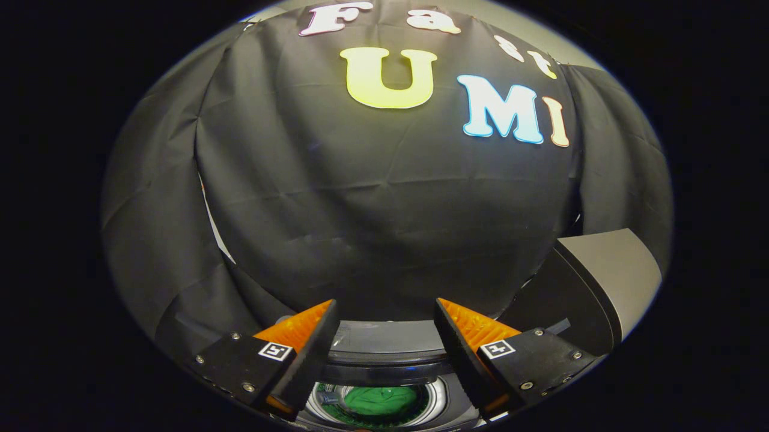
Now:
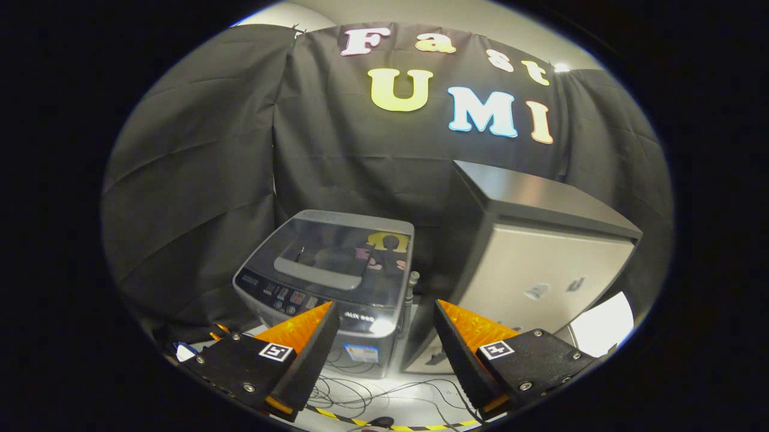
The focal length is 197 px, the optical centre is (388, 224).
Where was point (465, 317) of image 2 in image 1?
on the gripper
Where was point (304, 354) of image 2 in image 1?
on the gripper
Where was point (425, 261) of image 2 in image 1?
hidden
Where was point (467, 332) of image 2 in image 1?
on the gripper
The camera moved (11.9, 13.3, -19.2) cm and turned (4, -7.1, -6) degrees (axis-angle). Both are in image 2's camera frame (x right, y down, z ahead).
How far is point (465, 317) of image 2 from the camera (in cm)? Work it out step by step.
Same point in image 1: it moves with the camera, so can't triangulate
Estimated depth ≈ 11.7 cm
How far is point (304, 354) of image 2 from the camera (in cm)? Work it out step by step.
Same point in image 1: it moves with the camera, so can't triangulate
Estimated depth ≈ 7.2 cm
